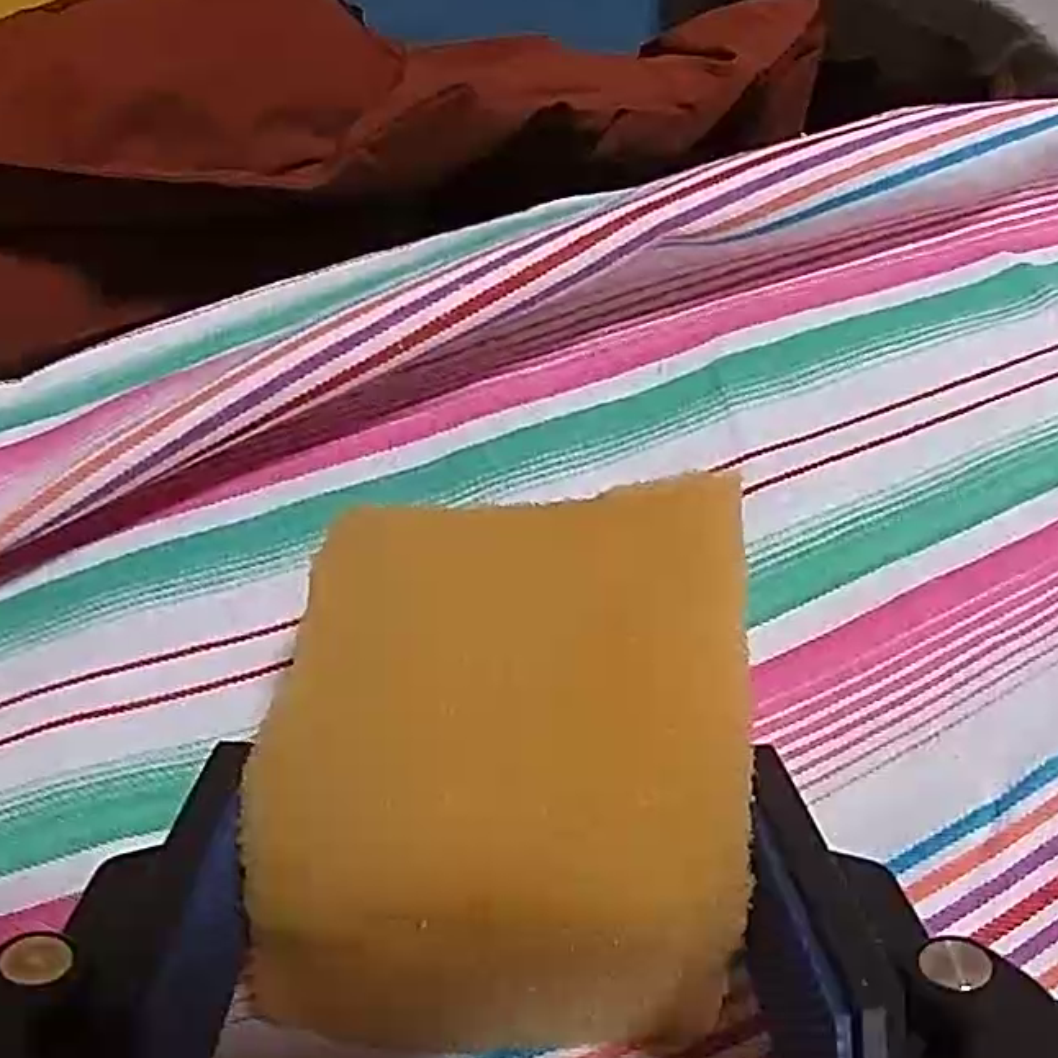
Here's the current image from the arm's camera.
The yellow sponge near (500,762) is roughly 5.3 centimeters across.
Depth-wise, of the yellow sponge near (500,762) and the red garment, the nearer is the yellow sponge.
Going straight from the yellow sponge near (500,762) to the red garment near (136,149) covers 24.5 centimeters.
